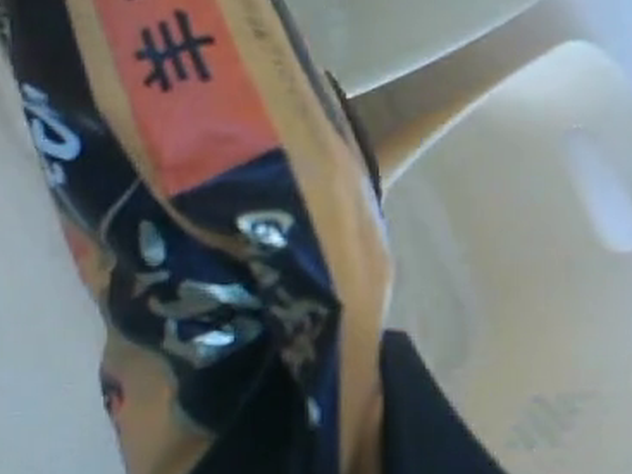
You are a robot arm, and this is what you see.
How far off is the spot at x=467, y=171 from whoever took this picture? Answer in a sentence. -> That's 491 millimetres.
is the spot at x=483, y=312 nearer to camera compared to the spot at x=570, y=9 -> no
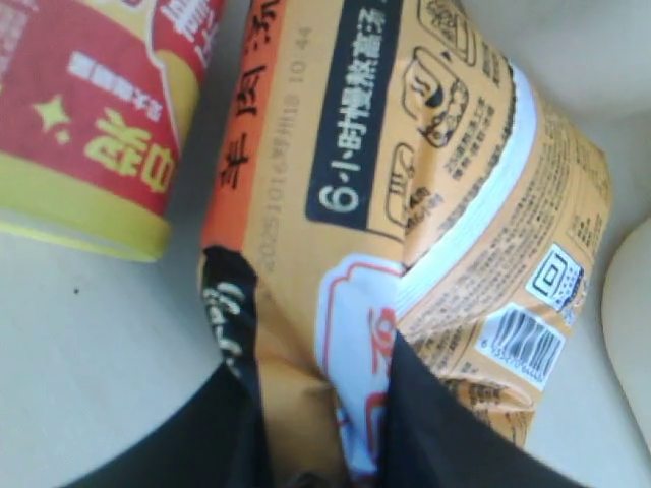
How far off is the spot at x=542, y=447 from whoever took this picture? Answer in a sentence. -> That's 187 millimetres.
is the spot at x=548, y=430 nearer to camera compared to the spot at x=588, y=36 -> no
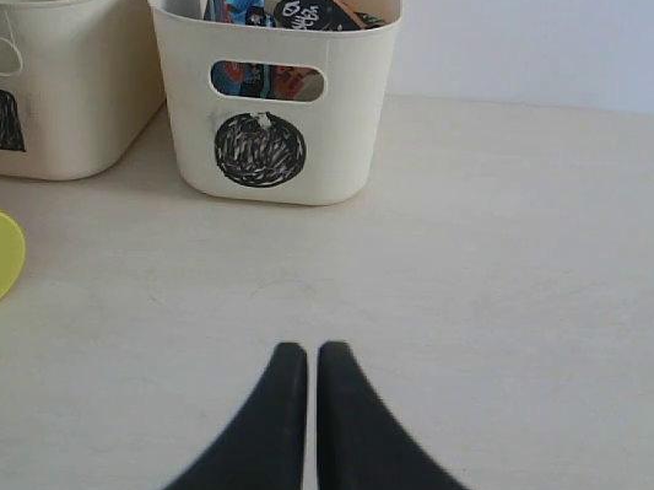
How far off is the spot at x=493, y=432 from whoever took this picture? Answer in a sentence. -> That's 323 millimetres.
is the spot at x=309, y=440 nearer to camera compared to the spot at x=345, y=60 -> yes
